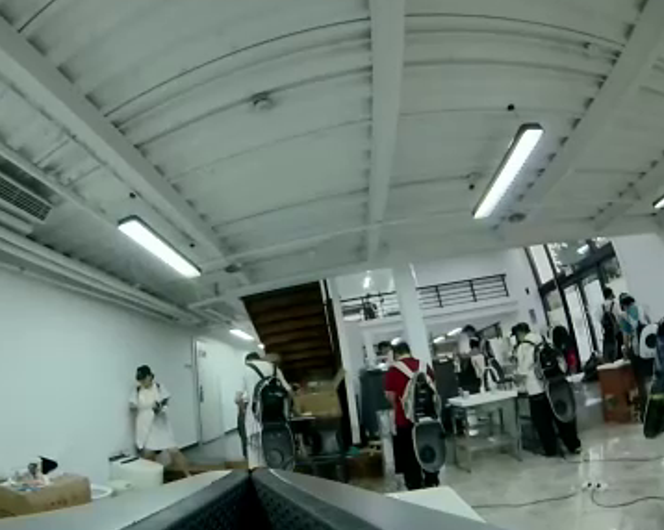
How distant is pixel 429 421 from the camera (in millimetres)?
2275

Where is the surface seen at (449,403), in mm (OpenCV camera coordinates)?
(1523, 1613, 3189)

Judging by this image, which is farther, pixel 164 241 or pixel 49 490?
pixel 164 241

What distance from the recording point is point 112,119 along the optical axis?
1373mm

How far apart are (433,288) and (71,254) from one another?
5.828 metres

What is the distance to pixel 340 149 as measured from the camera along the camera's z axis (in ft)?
7.316

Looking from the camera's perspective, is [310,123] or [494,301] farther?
[494,301]

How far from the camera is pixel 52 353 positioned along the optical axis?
1.768 metres

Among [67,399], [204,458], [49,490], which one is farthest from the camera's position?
[204,458]

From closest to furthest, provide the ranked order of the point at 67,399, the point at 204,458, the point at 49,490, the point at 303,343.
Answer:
the point at 49,490, the point at 67,399, the point at 204,458, the point at 303,343

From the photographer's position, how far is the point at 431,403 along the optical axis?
2.405 meters

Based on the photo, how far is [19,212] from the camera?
4.236 feet

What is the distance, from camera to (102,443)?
6.425 feet

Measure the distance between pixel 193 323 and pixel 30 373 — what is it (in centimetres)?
282.8

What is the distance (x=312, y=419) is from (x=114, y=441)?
2.373 metres

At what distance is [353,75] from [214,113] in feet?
2.887

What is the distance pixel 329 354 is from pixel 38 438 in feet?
14.658

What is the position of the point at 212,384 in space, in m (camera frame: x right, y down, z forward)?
(-2.286, 2.305, 4.762)

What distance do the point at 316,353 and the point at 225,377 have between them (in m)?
2.182

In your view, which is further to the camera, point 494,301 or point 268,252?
point 494,301

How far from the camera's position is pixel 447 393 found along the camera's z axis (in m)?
3.367

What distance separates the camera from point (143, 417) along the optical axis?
244.0 centimetres

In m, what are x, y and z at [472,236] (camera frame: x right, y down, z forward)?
(1.979, -0.447, 4.025)
